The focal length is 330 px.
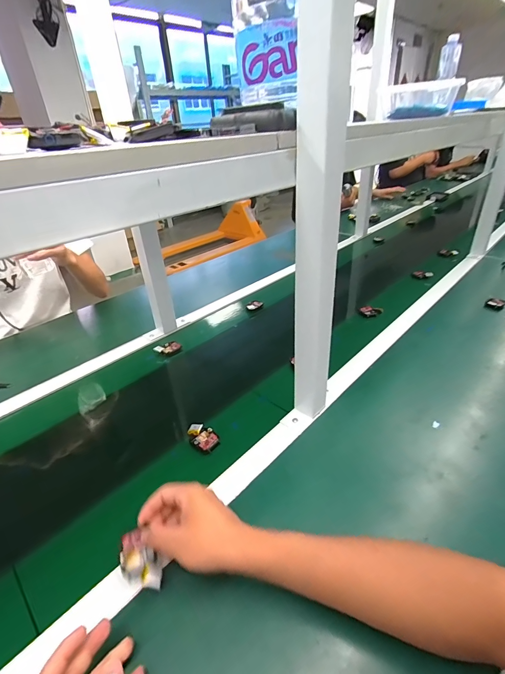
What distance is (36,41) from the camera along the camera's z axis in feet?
5.81

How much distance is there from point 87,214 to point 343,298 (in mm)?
1351

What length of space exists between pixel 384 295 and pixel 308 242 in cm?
76.2

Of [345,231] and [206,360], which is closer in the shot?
[206,360]

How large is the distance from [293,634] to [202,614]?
9.0 cm

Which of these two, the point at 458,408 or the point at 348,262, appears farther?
the point at 348,262

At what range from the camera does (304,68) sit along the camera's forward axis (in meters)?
0.33

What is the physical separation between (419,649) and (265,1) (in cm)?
64.4

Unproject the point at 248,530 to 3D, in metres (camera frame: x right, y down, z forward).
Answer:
(-0.004, 0.198, 0.342)

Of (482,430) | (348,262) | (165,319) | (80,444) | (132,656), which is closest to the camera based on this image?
(132,656)

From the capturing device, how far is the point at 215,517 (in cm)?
34.8

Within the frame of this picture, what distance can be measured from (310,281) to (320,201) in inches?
3.98

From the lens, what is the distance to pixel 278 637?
1.051ft

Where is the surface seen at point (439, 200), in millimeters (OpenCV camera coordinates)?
(893, -649, 1594)

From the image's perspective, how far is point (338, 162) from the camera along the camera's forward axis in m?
0.37

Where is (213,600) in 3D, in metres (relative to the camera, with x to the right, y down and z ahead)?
(-0.039, 0.265, 0.337)

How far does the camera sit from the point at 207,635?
31.9cm

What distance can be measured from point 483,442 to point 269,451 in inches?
12.31

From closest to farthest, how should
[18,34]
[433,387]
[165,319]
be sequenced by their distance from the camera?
[433,387] < [165,319] < [18,34]

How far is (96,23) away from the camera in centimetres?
53.2

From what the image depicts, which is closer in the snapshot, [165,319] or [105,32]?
[105,32]

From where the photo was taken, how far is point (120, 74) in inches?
22.27

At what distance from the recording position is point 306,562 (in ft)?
1.05
